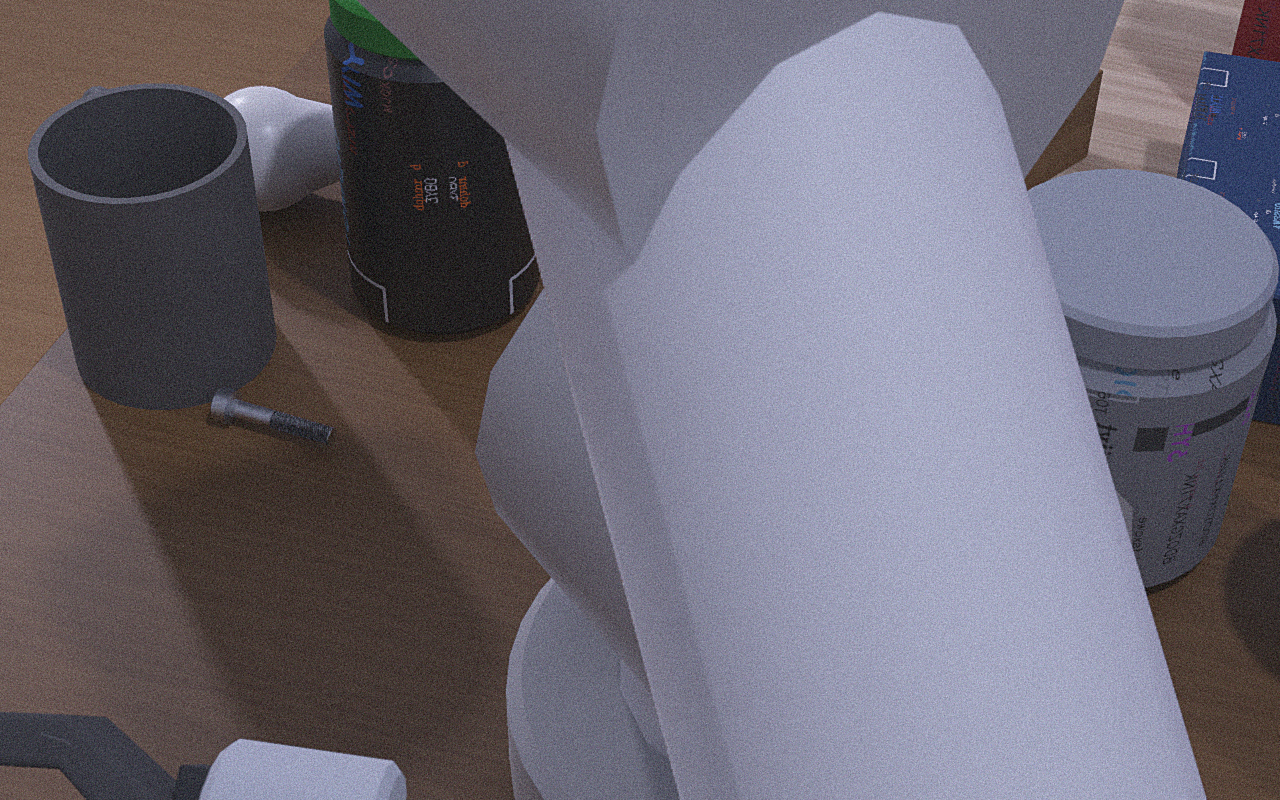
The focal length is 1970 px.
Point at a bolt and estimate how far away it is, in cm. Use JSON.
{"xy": [237, 408], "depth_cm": 62.8}
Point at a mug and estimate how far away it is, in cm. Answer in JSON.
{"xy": [159, 257], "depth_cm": 60.0}
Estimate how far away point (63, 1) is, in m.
2.309
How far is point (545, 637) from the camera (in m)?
0.520
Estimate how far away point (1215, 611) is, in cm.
57.7
